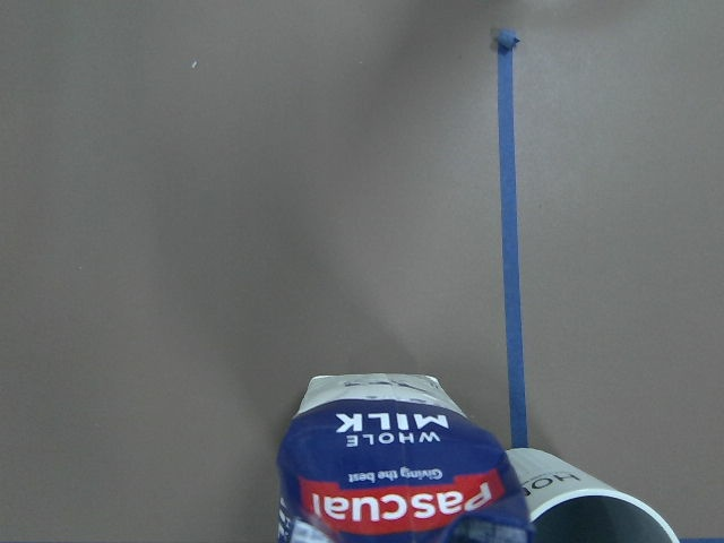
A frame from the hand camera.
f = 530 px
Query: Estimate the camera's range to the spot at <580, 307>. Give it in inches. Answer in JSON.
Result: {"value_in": 13.2}
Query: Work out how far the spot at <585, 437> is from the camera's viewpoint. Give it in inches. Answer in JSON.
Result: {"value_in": 12.9}
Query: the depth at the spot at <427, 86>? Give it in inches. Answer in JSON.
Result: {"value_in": 13.7}
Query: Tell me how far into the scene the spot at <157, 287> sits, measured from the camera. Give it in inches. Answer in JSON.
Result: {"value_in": 13.0}
